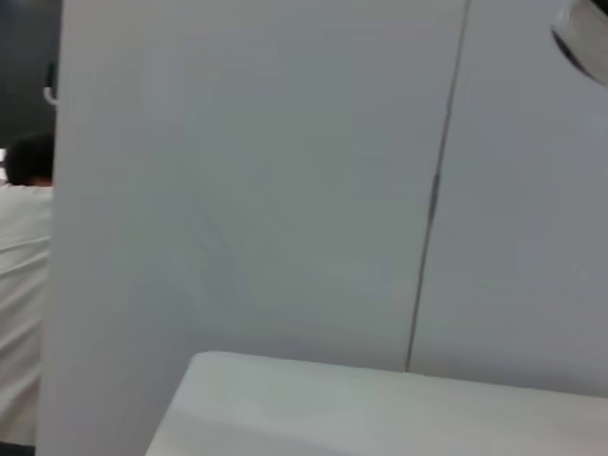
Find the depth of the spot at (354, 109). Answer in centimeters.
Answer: Somewhere near 70.4 cm.
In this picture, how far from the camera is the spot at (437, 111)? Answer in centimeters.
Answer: 70.2 cm from the camera.
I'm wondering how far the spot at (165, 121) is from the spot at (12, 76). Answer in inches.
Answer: Around 143.3 in, point to point.
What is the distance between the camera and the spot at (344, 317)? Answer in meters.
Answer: Roughly 0.735 m from the viewpoint.
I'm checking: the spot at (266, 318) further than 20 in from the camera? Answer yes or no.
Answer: yes
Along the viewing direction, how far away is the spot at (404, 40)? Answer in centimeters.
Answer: I'd estimate 69.3 cm.
